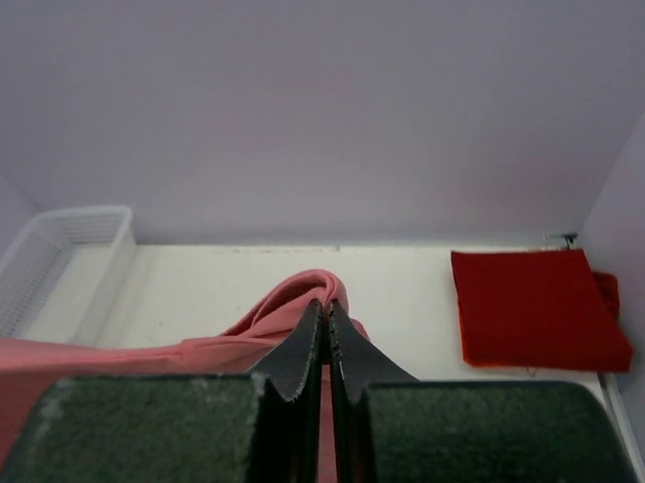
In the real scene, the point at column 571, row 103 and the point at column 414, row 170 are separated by 26.0cm, point to point.
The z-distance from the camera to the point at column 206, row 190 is 81.7cm.
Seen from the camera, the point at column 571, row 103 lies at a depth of 58.7cm.
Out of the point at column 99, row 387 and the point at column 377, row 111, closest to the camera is the point at column 99, row 387.
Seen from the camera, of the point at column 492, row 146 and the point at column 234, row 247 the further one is the point at column 234, row 247.
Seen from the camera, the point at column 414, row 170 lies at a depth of 72.2cm.
